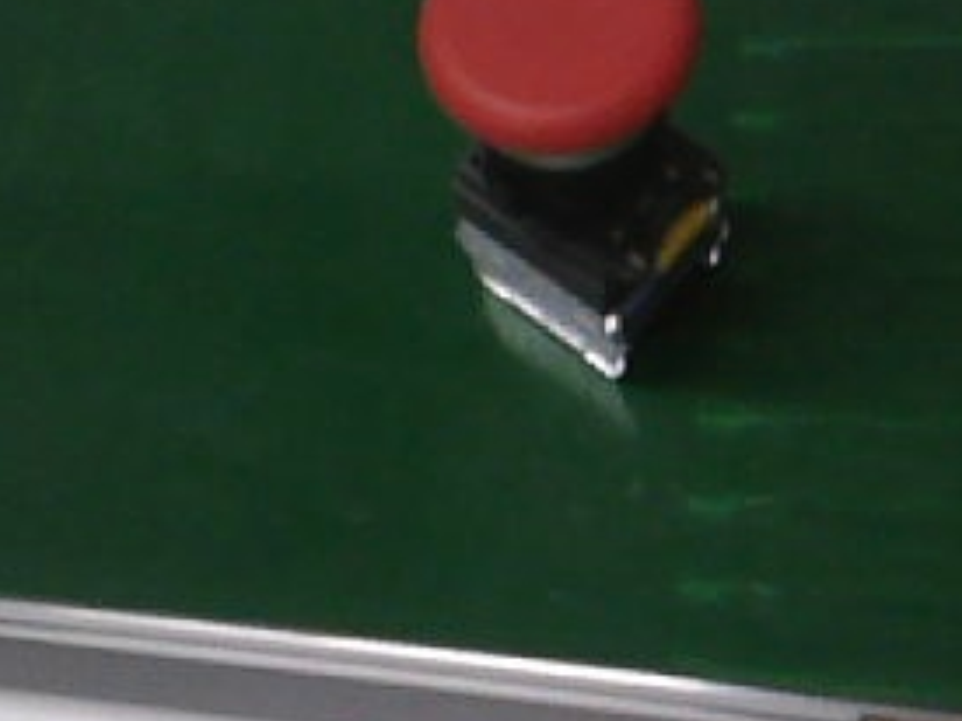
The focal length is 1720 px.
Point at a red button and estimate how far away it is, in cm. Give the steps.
Pixel: (561, 26)
Edge pixels: (421, 31), (701, 31)
Span in pixels = 701 − 421 = 280 px
True span ≈ 3.8 cm
Distance = focal length × true span ÷ span in pixels = 1720 × 3.8 ÷ 280 = 23.3 cm
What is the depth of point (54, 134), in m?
0.323
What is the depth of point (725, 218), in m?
0.302
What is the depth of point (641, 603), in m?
0.278
